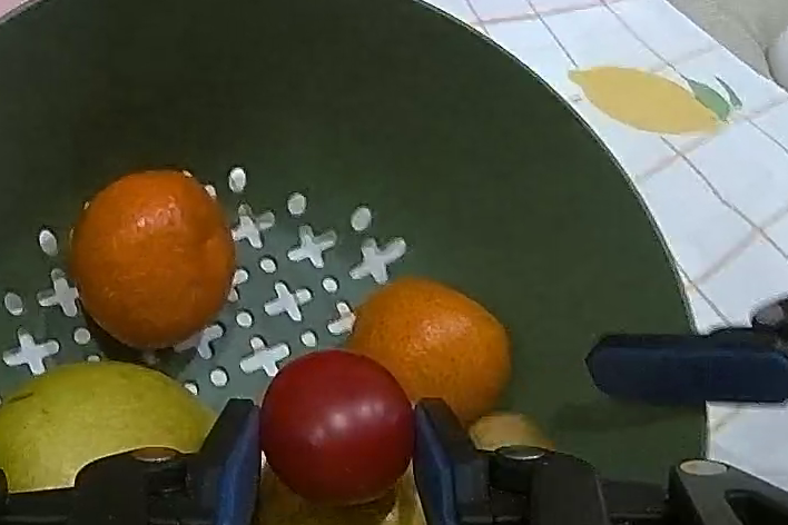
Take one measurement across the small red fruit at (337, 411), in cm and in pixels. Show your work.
True size ≈ 2.8 cm
Edges: (337, 349), (337, 506)
Size in pixels = 506 − 349 = 157 px
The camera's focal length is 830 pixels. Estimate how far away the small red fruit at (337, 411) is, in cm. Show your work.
Depth = focal length × true size / size in pixels = 830 × 2.8 / 157 = 14.8 cm
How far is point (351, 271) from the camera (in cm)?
26.5
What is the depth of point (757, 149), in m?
0.335
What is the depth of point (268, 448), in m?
0.144
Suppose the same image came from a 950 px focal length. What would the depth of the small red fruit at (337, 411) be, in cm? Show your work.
Depth = focal length × true size / size in pixels = 950 × 2.8 / 157 = 16.9 cm
